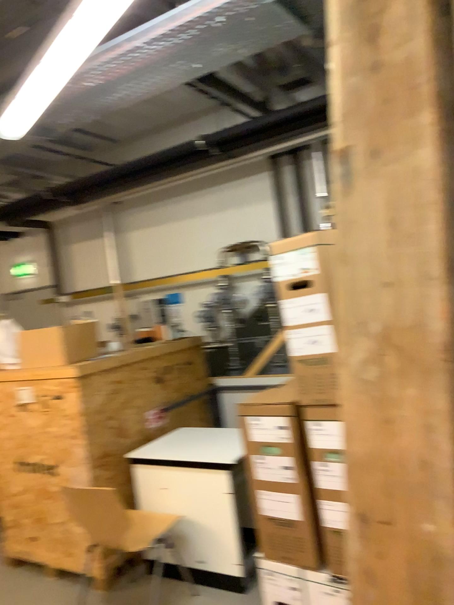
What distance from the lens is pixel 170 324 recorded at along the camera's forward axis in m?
4.51

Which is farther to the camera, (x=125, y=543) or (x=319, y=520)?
(x=125, y=543)

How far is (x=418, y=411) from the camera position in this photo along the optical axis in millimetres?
997

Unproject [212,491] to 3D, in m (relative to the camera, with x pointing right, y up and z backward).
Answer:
(-0.07, -1.09, -2.80)

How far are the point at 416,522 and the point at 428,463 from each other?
0.12 metres

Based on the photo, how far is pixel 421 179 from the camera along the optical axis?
40.6 inches

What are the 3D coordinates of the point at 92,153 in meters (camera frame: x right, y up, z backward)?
(-1.20, 1.27, -4.50)

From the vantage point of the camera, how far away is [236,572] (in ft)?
8.25

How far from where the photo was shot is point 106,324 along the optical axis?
11.2 feet

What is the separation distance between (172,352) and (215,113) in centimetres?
179

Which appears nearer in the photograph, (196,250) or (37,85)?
(37,85)

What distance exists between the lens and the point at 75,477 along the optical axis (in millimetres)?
3246

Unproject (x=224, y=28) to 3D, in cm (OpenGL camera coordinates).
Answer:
(-1, 120, -225)

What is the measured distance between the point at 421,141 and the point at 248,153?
303 centimetres

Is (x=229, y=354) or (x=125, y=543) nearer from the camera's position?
(x=125, y=543)

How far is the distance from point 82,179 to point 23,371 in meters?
1.91

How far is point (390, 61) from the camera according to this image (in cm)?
106

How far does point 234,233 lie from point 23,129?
2255mm

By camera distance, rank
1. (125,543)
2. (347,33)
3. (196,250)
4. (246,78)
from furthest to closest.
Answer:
(196,250), (246,78), (125,543), (347,33)

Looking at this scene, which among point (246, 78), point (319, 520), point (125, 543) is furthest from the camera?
point (246, 78)

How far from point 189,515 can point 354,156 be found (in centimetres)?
242

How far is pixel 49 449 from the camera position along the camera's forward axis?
315cm

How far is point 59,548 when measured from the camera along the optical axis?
315 cm
